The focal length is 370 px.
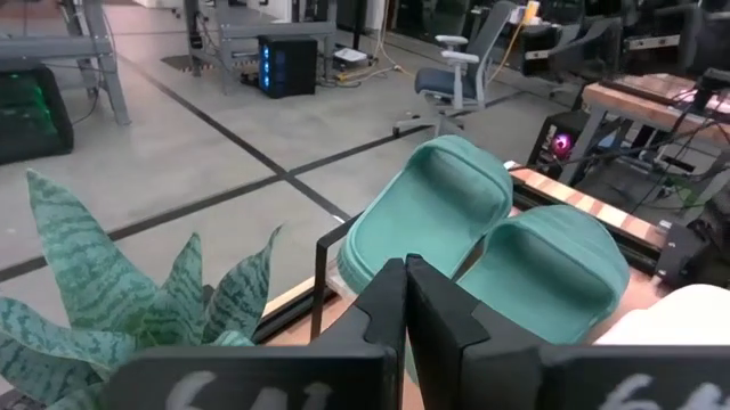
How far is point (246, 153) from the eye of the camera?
8.161ft

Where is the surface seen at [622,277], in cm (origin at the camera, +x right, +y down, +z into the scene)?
(19.1, 5.2, 27.6)

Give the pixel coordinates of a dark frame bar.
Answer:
(321, 267)

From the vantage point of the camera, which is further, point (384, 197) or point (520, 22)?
point (520, 22)

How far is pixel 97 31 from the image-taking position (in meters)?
2.205

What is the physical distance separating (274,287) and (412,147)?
1.740 m

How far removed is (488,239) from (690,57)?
0.936 ft

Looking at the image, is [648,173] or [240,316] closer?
[240,316]

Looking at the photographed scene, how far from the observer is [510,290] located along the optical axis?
11.17 inches

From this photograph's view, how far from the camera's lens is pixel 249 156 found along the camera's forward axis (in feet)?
8.030

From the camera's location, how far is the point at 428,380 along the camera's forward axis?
0.080 m

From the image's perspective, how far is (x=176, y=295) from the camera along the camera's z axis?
221 mm

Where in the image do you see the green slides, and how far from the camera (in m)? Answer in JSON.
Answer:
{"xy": [479, 232], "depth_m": 0.314}

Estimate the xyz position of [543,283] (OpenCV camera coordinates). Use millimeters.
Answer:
(138, 59, 291)

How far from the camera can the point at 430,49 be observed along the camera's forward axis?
511.0 cm

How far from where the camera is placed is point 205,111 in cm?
294.3

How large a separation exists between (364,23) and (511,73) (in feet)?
6.514

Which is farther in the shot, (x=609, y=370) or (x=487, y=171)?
(x=487, y=171)

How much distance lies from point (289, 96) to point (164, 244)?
214.1 centimetres
